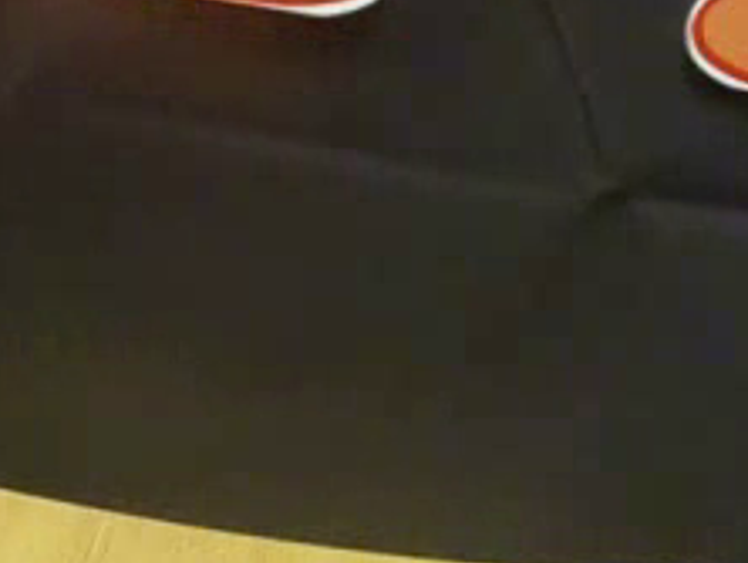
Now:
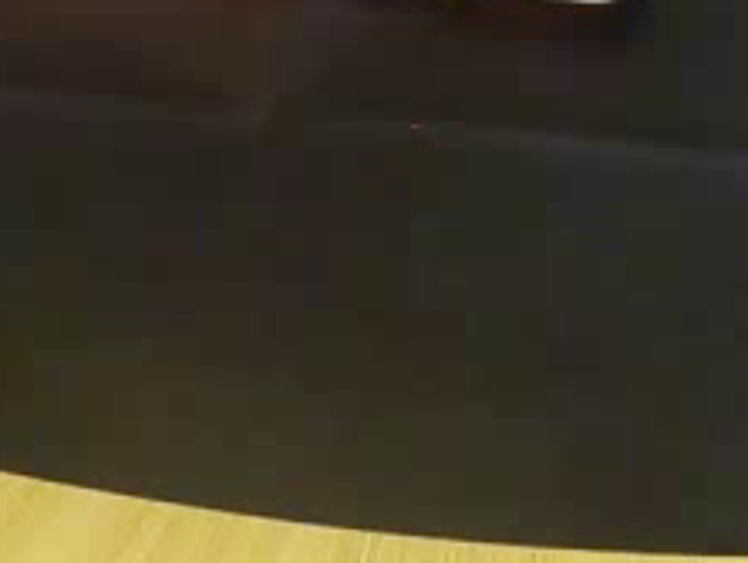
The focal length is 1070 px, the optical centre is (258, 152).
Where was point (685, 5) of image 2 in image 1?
[413, 25]
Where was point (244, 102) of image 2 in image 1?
out of view
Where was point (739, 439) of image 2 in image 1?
[453, 445]
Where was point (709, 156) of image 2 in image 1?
[423, 169]
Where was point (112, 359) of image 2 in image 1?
out of view
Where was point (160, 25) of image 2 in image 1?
out of view
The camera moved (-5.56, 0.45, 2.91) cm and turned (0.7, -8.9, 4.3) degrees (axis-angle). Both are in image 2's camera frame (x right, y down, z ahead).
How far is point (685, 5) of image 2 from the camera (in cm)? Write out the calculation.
In image 1: (413, 25)
Lens distortion: too large to triangulate
Estimated depth ≈ 48.2 cm
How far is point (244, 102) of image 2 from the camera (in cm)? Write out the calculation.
In image 1: out of view, so can't triangulate
Estimated depth ≈ 54.2 cm
